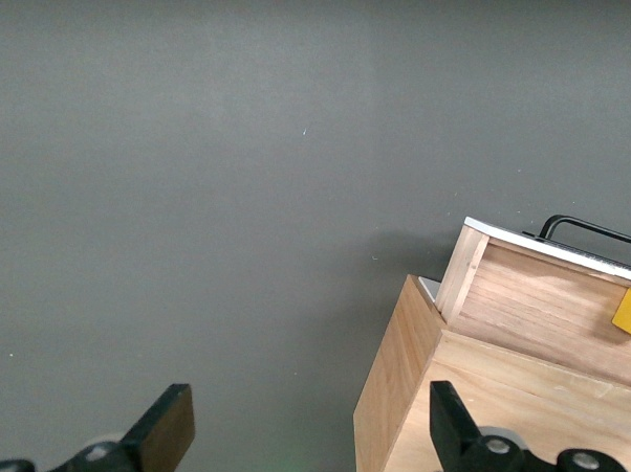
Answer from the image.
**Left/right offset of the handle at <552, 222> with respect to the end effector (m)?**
Looks like 0.247m to the right.

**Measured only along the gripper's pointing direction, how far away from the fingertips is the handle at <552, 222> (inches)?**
11.5in.

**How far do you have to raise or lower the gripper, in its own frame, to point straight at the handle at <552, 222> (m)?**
You'd move 0.074m up.

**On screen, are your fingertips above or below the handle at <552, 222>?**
The fingertips appear below the handle at <552, 222> in the image.

